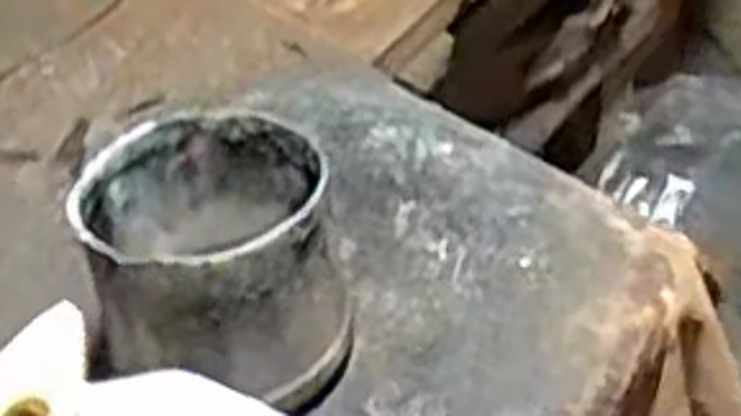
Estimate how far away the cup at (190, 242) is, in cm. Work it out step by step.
Endpoints: (239, 109), (239, 392)
Real size ≈ 10.6 cm
Size in the image = 392 - 109 = 283 px
Focal length ≈ 1470 px
Depth = focal length × real size / size in the image = 1470 × 10.6 / 283 = 55.1 cm
